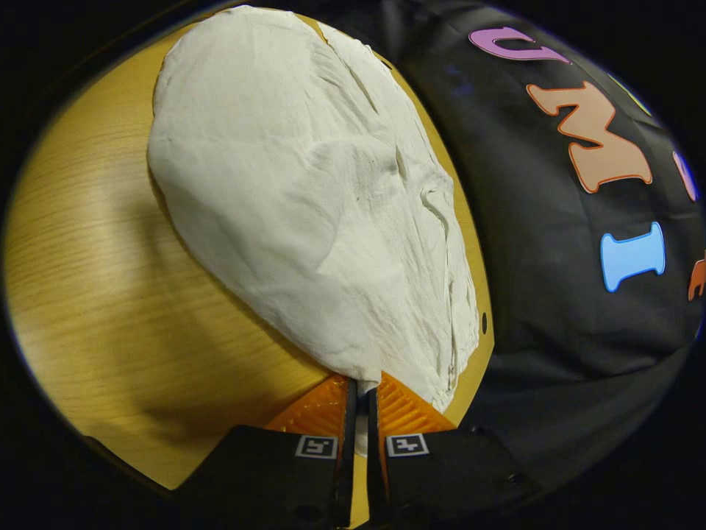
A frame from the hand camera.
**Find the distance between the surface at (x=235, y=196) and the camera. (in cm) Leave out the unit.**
9.9

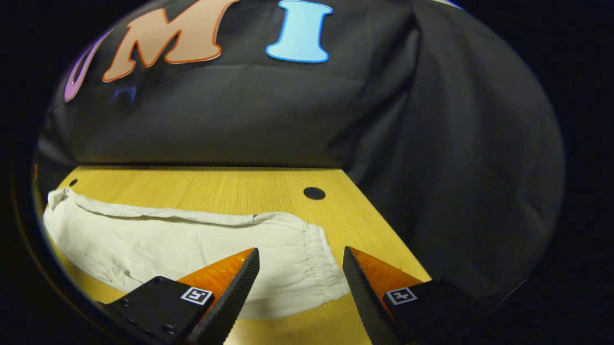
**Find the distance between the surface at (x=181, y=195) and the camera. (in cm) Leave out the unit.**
33.2

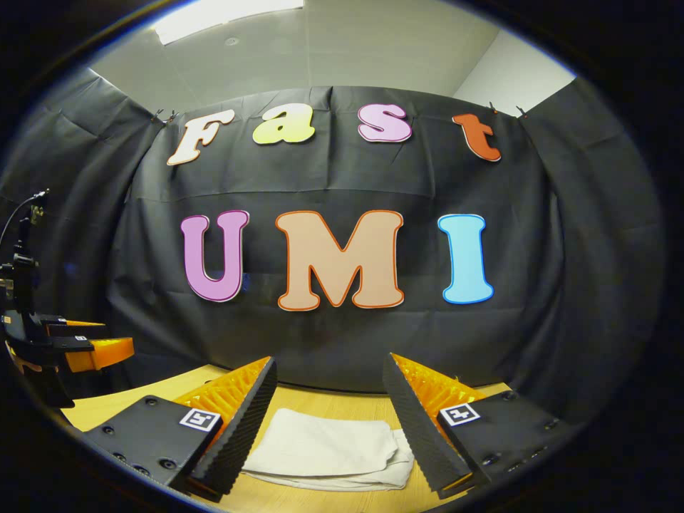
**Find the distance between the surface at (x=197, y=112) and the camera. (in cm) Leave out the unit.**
77.3

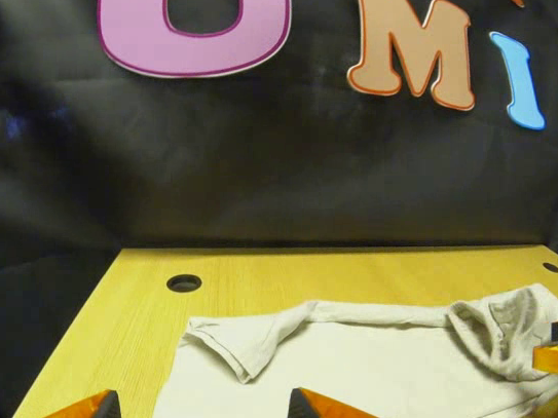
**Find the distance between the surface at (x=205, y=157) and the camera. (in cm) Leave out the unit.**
48.4

